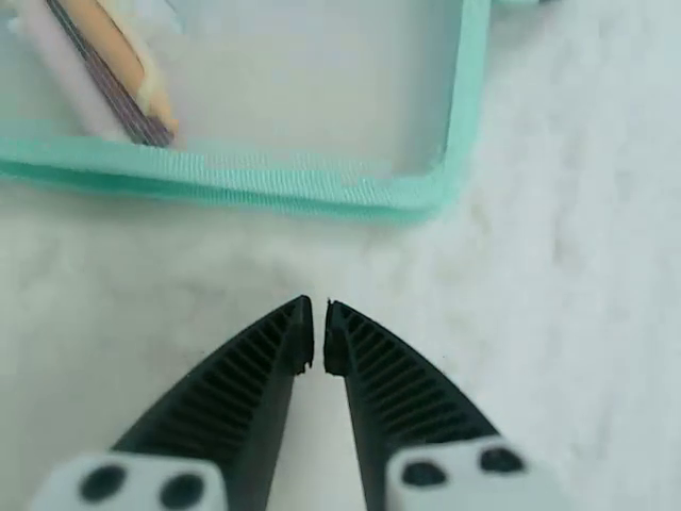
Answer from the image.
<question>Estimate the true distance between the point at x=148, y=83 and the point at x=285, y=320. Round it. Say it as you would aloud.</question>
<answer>eleven centimetres</answer>
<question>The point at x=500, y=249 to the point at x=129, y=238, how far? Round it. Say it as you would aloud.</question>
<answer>fourteen centimetres</answer>
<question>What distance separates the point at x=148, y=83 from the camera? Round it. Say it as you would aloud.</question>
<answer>eighteen centimetres</answer>
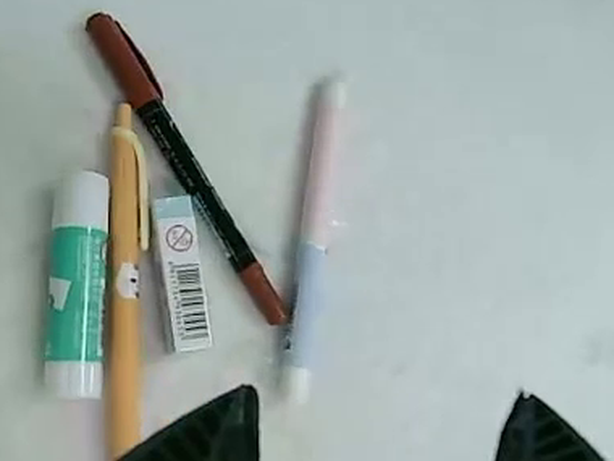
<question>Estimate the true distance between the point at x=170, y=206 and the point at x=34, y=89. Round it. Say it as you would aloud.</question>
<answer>seven centimetres</answer>
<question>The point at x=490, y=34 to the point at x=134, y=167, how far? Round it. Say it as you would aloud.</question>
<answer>nineteen centimetres</answer>
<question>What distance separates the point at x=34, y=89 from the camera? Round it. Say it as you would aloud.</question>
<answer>twenty-eight centimetres</answer>
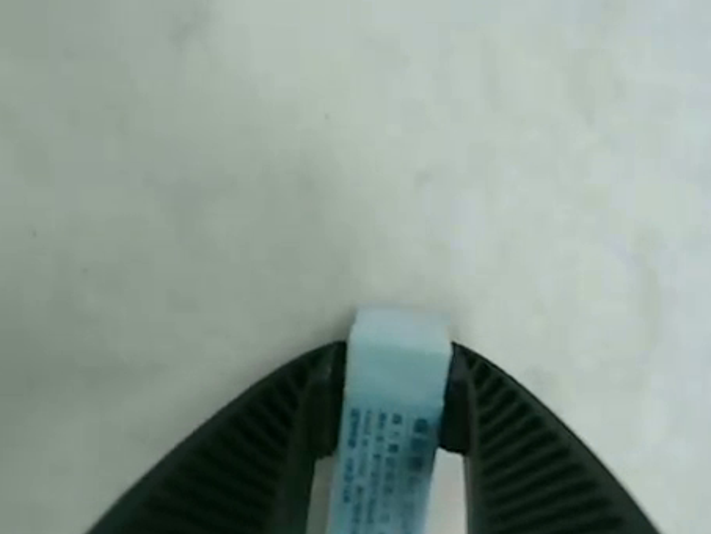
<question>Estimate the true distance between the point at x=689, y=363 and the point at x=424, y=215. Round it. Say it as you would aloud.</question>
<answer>five centimetres</answer>
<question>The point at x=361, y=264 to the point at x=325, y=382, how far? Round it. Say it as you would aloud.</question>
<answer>two centimetres</answer>
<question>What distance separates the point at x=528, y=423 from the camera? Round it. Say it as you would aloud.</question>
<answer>ten centimetres</answer>
